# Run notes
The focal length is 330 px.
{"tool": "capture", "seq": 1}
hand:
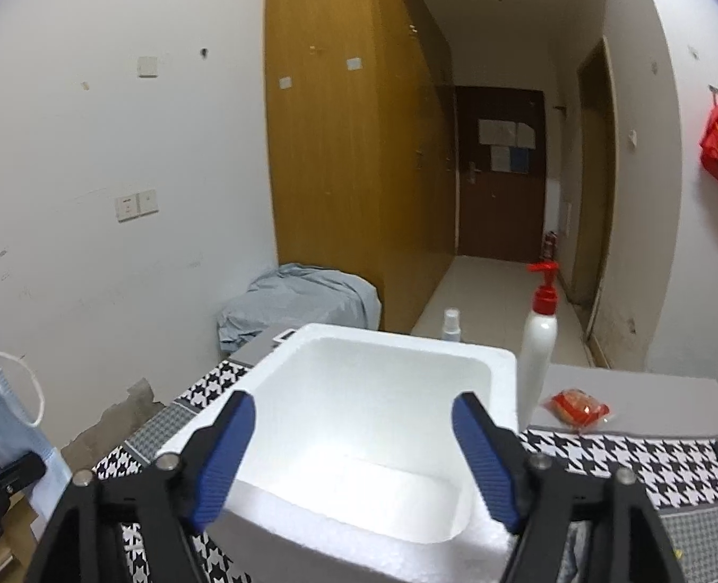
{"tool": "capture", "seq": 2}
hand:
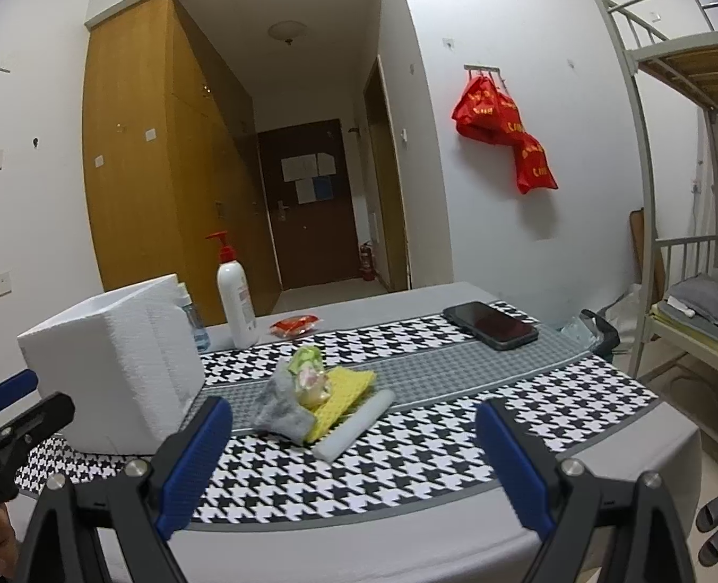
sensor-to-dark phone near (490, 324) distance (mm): 452
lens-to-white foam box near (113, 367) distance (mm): 237
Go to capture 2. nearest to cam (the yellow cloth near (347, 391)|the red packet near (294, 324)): yellow cloth
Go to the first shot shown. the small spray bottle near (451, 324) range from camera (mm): 370
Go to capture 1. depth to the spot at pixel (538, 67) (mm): 2609
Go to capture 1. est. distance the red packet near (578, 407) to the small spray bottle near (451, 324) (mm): 207
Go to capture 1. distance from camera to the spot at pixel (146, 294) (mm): 997
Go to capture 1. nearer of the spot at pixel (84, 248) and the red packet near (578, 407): red packet near (578, 407)
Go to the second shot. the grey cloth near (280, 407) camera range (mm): 294
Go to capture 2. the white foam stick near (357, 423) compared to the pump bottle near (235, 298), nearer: white foam stick
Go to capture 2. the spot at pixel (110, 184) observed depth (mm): 1300
